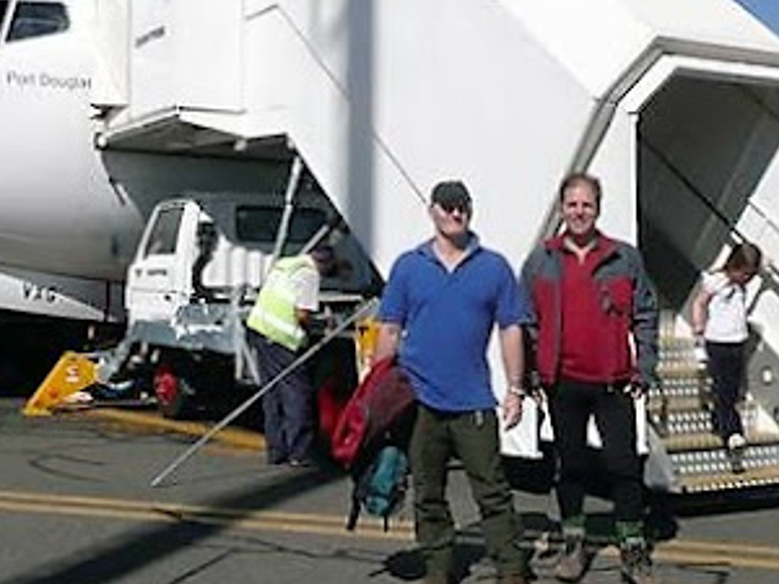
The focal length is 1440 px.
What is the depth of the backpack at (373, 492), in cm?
609.0
